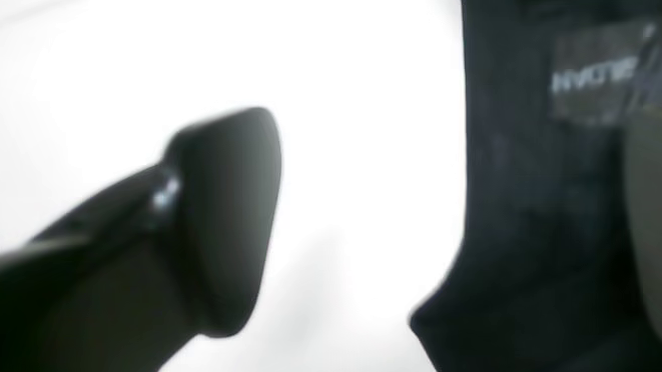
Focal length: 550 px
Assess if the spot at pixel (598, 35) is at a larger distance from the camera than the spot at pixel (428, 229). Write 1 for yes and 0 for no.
0

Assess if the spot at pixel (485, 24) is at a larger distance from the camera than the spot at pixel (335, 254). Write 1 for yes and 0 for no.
0

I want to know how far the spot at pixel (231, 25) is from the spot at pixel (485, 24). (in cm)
Approximately 11.6 cm.

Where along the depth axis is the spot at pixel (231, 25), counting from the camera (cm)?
The camera is 24.2 cm from the spot at pixel (231, 25).

